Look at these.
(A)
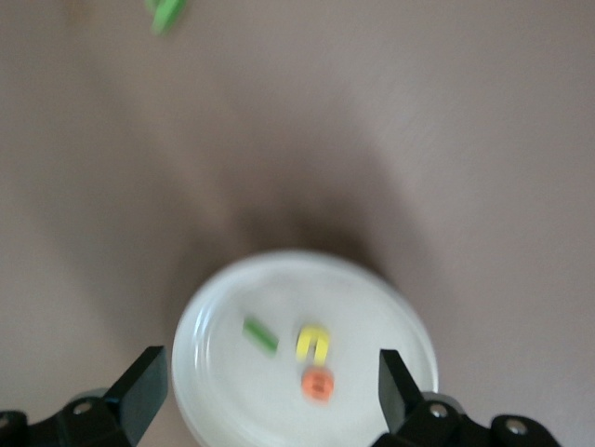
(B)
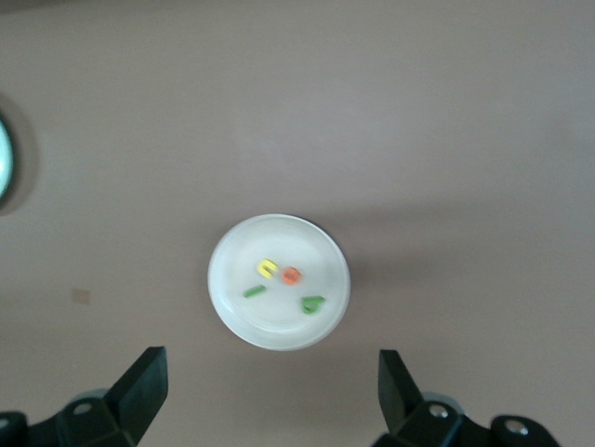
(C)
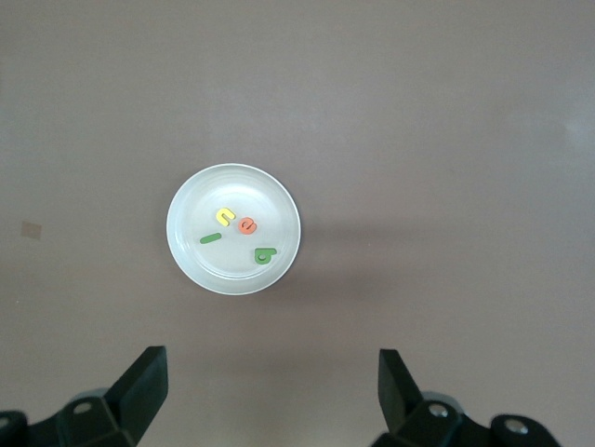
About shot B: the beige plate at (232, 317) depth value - 20.9 in
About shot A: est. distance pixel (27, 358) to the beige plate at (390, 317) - 12.9 in
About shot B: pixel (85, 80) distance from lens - 20.2 in
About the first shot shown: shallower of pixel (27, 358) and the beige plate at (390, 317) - the beige plate at (390, 317)
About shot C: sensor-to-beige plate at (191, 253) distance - 21.8 in
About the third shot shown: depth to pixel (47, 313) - 22.6 in
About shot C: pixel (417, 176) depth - 21.6 in
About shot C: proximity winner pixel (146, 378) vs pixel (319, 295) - pixel (146, 378)
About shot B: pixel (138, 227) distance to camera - 21.2 in
